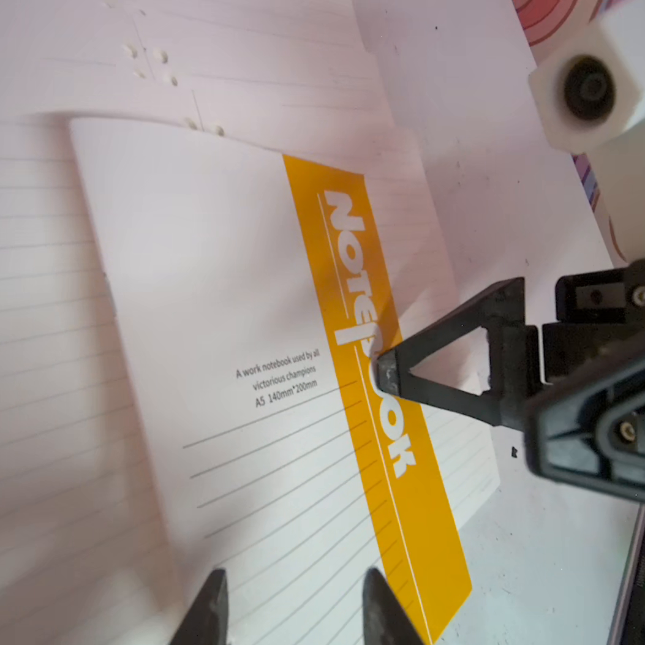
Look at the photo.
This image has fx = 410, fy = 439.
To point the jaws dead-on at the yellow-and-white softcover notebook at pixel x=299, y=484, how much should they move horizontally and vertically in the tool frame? It's 0.3cm to the right and 2.3cm down.
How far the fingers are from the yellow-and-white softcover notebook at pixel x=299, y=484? I'd put it at 6.3cm.
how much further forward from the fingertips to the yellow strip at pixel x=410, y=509 Approx. 8.4cm.
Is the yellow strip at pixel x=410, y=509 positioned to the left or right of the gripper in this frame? right
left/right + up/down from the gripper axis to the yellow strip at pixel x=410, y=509 Shift 5.7cm to the right and 6.2cm down.
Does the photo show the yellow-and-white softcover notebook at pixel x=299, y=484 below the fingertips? No.
